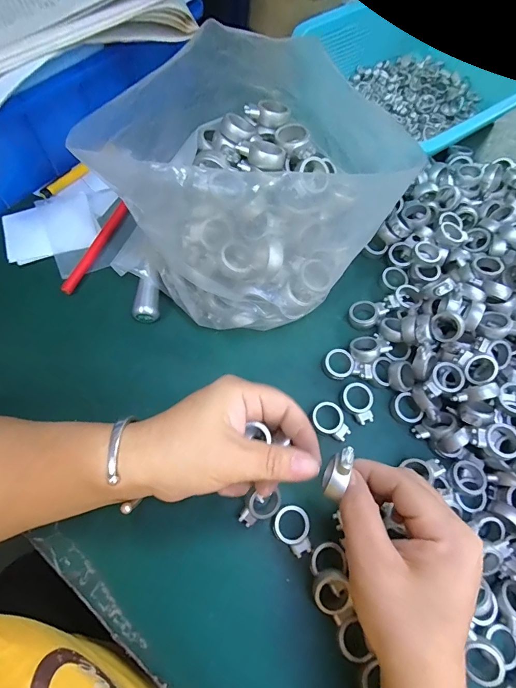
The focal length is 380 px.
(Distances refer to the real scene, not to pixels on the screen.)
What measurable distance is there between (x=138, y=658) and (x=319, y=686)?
4.70 inches

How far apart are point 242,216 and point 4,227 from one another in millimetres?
229

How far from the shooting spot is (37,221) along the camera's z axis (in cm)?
33.9

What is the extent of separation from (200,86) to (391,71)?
0.312 metres

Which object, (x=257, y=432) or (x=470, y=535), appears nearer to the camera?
(x=470, y=535)

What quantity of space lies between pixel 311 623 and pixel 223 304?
9.15 inches

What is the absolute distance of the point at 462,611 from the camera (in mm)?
181

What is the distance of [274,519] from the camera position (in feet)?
0.899

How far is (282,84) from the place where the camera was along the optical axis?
0.260 m

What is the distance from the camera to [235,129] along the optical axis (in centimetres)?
26.5

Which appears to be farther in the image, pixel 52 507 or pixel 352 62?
pixel 352 62

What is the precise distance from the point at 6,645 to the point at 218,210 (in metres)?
0.264

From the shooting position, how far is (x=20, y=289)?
1.053 ft

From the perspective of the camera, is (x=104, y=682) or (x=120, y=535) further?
(x=120, y=535)

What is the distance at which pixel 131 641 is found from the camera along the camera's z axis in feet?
0.804

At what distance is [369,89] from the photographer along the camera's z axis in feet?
1.430

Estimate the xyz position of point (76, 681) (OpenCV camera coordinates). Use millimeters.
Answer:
(-93, 173, 193)

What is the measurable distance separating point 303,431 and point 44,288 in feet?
0.823

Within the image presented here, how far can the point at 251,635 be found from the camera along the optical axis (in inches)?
10.01

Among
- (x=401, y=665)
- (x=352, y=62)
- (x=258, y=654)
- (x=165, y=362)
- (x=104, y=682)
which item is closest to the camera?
(x=401, y=665)

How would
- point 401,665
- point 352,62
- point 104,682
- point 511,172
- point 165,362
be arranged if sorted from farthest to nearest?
point 352,62
point 511,172
point 165,362
point 104,682
point 401,665

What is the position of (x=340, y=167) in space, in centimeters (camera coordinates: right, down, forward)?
(6.1, -13.1, 27.8)

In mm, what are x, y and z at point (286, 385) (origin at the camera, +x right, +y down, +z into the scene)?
(25, 36, 326)
